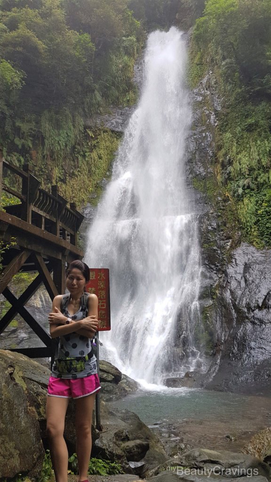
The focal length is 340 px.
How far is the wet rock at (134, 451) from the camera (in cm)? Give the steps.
Opposite edges: (120, 447), (149, 447)
Real span ≈ 37.9 cm
Span in the image = 149 − 120 = 29 px
Depth = focal length × real span ÷ span in the image = 340 × 37.9 ÷ 29 = 444.3 cm
